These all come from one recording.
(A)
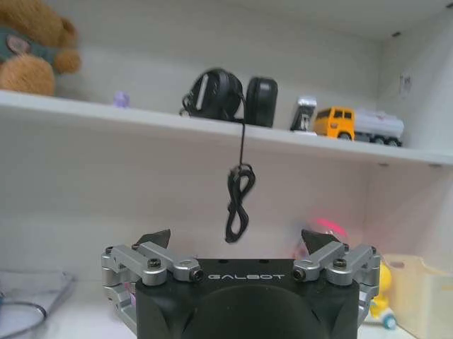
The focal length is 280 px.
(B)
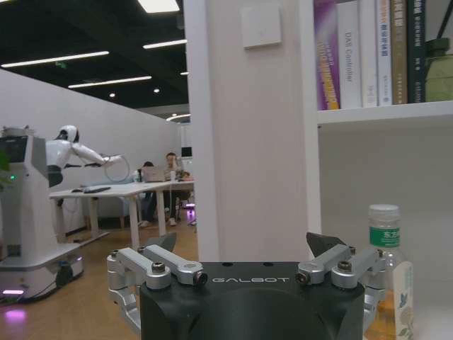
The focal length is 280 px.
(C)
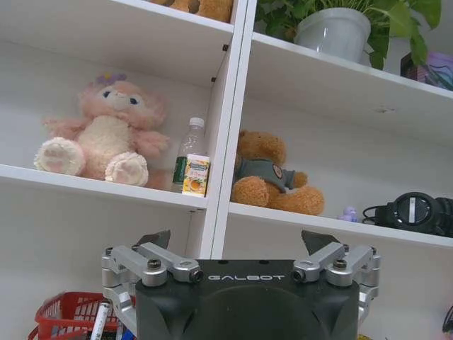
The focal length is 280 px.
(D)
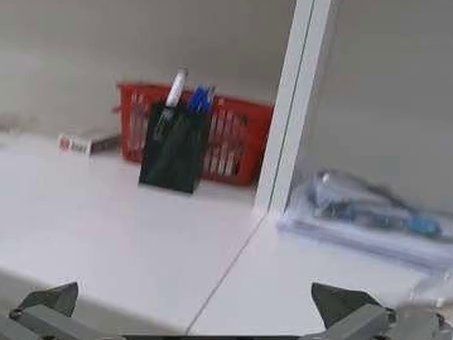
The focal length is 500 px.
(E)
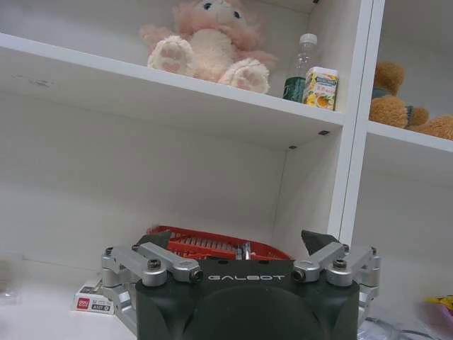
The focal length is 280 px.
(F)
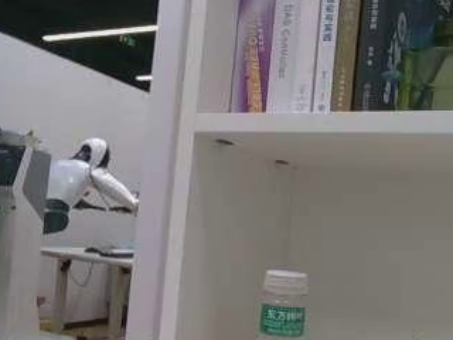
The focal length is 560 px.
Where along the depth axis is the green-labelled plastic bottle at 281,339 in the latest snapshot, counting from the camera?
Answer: Somewhere near 48.9 cm.
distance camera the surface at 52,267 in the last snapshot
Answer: It's about 405.0 cm away.
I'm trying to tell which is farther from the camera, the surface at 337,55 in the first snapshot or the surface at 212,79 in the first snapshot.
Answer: The surface at 337,55 in the first snapshot is further away.
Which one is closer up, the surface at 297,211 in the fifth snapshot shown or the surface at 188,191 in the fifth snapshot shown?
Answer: It's the surface at 297,211 in the fifth snapshot shown.
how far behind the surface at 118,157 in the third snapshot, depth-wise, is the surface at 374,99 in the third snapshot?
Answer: It's 21.4 cm deeper.
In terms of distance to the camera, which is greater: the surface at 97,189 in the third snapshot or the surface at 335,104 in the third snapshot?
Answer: The surface at 335,104 in the third snapshot is the farther one.
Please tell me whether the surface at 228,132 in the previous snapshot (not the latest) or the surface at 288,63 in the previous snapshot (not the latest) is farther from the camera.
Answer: The surface at 288,63 in the previous snapshot (not the latest) is the farther one.
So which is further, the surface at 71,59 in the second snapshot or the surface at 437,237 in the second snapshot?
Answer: The surface at 71,59 in the second snapshot sits farther back.
